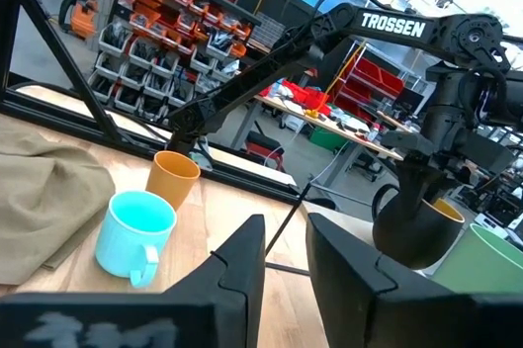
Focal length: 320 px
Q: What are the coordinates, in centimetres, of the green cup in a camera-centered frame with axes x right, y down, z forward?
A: (24.7, 10.0, 33.4)
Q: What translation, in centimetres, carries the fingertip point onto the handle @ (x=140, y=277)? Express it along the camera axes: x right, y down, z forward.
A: (-14.4, 10.7, 26.8)
